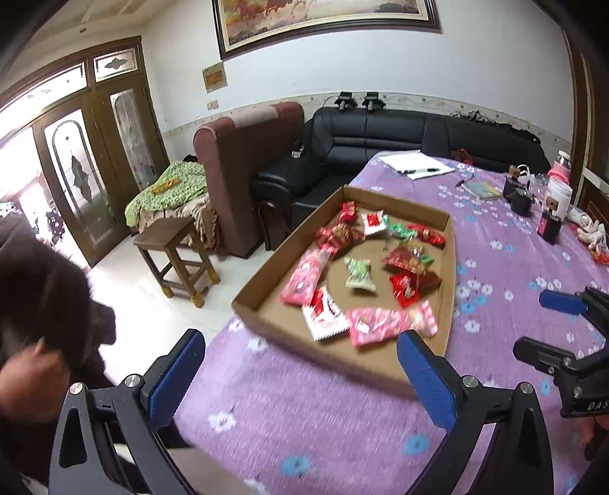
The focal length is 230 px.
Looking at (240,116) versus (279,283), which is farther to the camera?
(240,116)

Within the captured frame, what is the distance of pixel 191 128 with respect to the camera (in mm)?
2227

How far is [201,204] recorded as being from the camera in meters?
1.462

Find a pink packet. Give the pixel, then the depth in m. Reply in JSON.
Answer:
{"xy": [384, 321], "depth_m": 0.215}

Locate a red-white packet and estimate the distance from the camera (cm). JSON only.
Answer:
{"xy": [325, 312], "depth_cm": 23.7}

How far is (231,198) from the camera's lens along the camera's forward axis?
1.289 meters

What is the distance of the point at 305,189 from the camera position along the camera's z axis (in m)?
1.332

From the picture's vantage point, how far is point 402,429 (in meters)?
0.147

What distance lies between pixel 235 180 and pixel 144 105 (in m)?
2.365

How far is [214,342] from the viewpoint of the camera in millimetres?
236

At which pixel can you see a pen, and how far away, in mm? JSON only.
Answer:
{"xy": [418, 168], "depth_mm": 562}

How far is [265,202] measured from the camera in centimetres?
140.2

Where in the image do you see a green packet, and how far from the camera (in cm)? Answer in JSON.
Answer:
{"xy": [359, 274], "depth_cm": 26.1}

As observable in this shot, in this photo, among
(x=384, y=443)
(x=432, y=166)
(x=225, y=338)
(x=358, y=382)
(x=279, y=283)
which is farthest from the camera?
(x=432, y=166)

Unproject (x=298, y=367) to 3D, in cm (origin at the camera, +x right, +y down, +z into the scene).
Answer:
(-0.2, 10.0, 20.7)

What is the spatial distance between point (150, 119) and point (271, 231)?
98.73 inches

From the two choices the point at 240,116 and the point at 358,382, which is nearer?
the point at 358,382

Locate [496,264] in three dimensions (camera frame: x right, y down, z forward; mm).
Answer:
(307, 4, 273)

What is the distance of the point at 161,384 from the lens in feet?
0.208

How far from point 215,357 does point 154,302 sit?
1.499m

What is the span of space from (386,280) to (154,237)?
1246 millimetres
